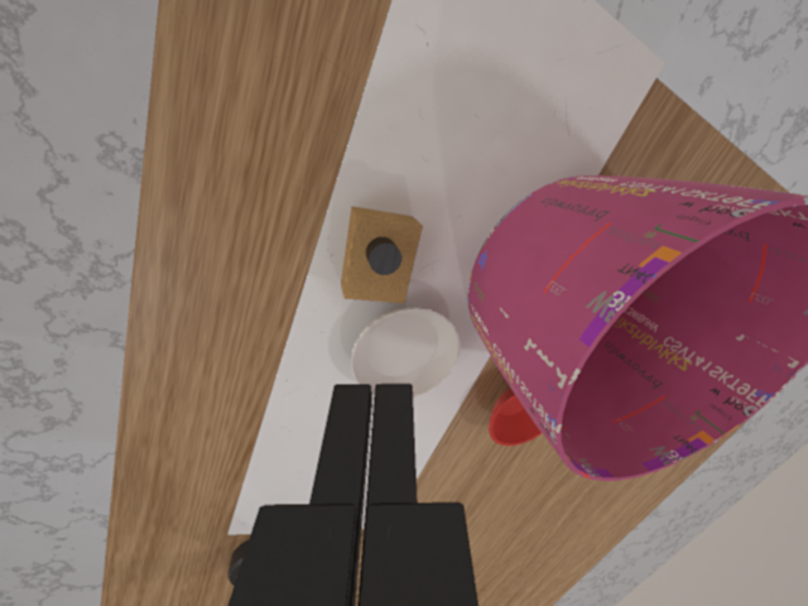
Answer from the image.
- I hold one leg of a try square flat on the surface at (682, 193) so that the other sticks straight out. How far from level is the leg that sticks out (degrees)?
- 2°
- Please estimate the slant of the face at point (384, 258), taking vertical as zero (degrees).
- 90°
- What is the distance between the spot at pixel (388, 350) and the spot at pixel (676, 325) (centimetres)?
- 26.6cm
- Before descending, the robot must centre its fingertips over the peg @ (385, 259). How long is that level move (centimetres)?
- 2.8cm
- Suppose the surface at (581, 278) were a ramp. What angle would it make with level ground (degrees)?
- 88°
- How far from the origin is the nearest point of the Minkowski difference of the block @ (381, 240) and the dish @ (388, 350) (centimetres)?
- 1.0cm
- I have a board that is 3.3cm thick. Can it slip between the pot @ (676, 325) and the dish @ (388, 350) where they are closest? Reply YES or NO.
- NO
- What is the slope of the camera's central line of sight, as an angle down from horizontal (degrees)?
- 58°
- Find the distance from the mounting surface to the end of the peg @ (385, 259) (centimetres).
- 1.5cm
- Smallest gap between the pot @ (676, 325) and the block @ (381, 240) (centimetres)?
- 6.1cm
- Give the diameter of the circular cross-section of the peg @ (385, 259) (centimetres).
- 2.3cm
